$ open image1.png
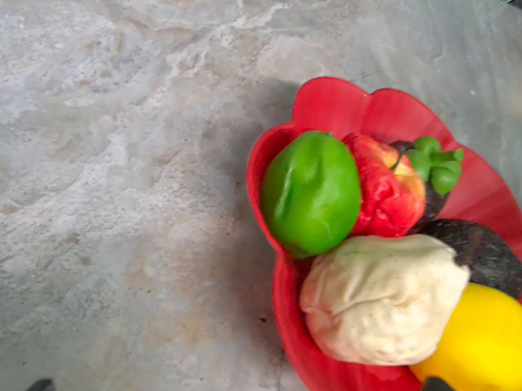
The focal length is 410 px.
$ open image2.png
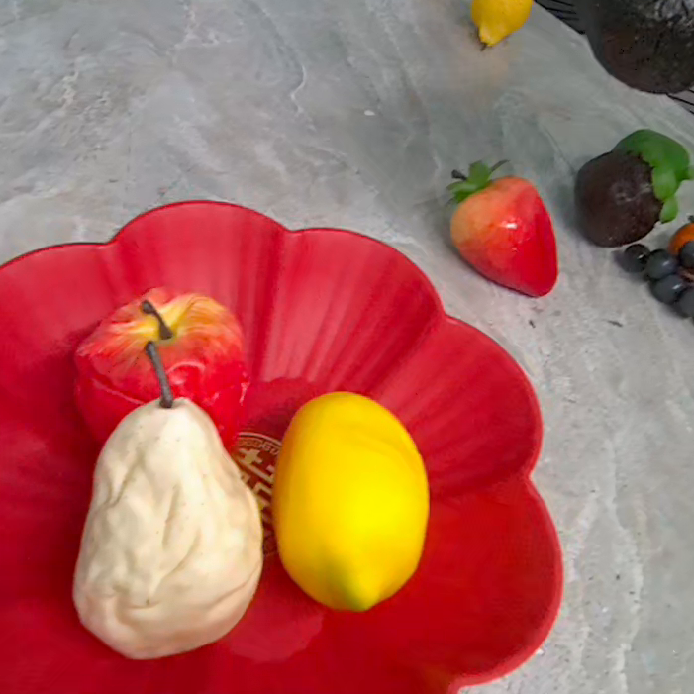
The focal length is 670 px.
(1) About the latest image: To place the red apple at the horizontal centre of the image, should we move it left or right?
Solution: right
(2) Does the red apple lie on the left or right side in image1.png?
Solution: right
